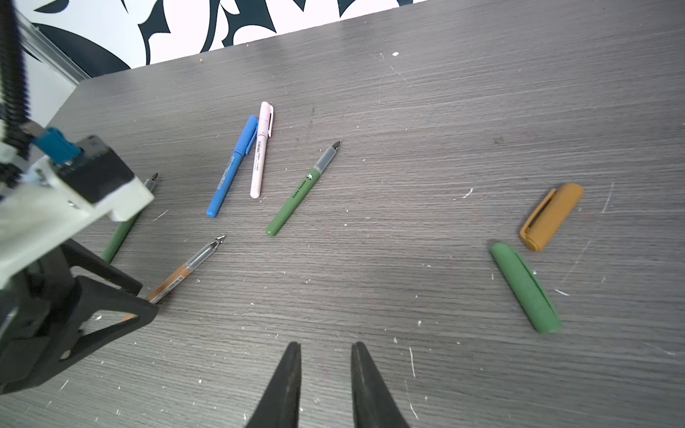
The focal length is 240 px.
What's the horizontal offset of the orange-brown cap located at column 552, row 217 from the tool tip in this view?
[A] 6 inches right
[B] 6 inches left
[A]

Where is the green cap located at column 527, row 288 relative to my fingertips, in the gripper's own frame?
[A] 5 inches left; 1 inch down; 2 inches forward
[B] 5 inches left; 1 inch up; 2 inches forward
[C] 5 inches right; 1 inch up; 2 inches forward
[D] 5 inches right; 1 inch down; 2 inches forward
[D]

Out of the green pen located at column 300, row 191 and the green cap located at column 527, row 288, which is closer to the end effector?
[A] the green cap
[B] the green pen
[A]

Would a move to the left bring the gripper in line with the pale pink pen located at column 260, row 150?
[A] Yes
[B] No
[A]

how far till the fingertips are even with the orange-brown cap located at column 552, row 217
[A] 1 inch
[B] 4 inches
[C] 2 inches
[B]

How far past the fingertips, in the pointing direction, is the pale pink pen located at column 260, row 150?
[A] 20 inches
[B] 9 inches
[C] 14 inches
[B]

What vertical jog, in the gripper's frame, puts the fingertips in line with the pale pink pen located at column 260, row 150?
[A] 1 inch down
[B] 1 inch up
[B]

